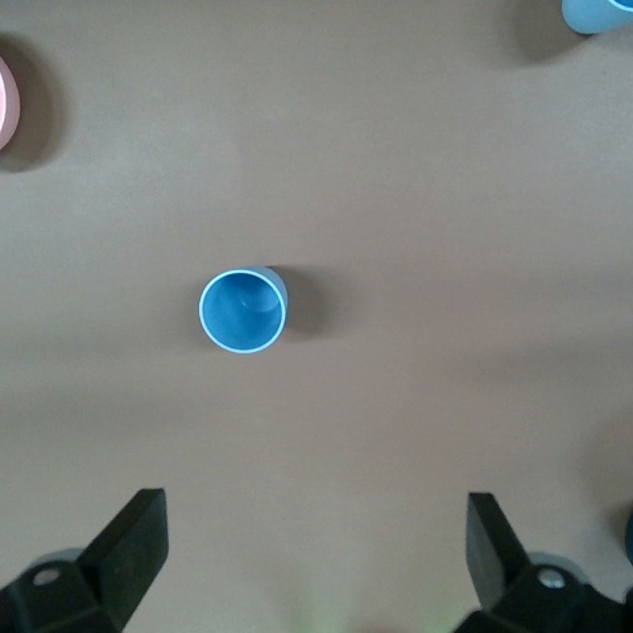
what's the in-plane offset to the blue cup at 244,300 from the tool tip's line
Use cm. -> Pointing the fingers straight at the blue cup at 244,300 calls for a shift of 10.9 centimeters left and 3.3 centimeters up.
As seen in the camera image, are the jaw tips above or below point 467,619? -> The jaw tips appear above point 467,619 in the camera image.
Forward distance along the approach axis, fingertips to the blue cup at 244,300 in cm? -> In the gripper's forward direction, the gap from the tips to the blue cup at 244,300 measures 41.3 centimeters.
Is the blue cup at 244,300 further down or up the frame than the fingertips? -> The blue cup at 244,300 is further up in the frame.
